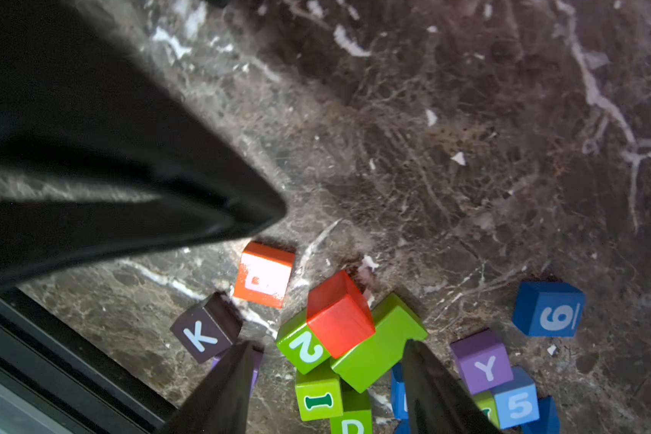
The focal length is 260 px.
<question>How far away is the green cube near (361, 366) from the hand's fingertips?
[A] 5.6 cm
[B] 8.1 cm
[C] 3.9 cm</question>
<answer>B</answer>
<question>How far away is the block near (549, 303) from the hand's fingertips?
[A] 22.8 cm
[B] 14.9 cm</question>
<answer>B</answer>
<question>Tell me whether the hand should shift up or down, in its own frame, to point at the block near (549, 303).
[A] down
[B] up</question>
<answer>A</answer>
